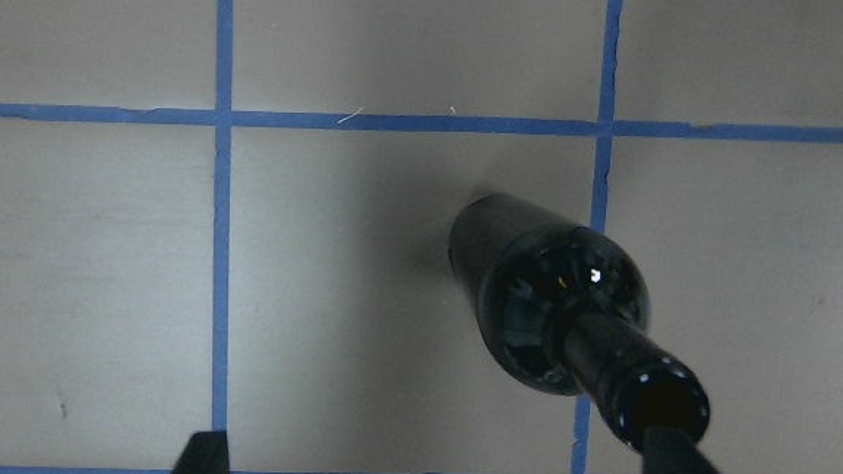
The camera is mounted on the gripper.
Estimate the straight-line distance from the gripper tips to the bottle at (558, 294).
118 millimetres
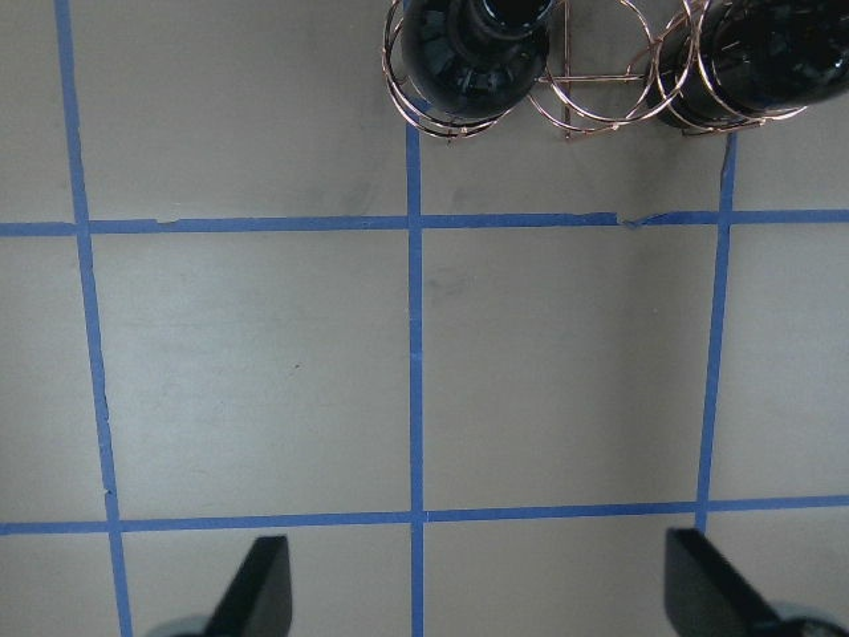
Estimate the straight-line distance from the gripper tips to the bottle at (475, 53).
199 millimetres
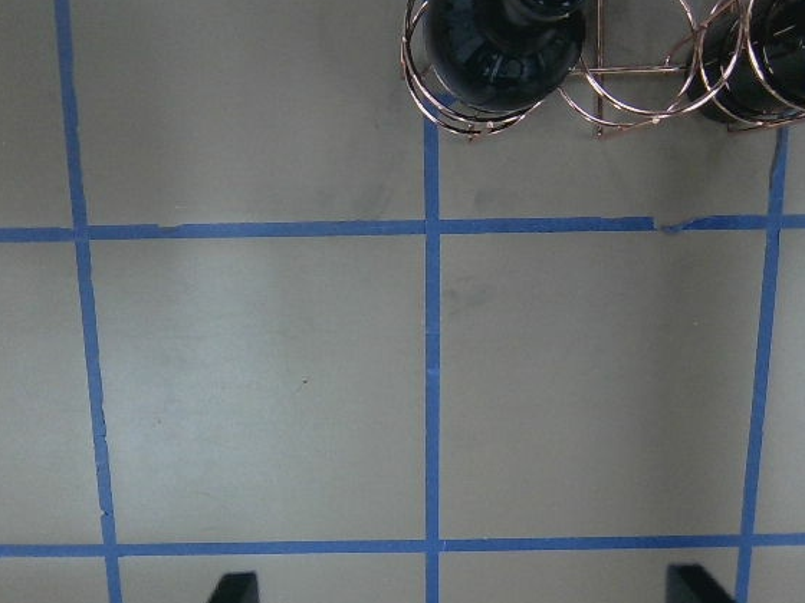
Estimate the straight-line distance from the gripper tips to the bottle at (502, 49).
210 millimetres
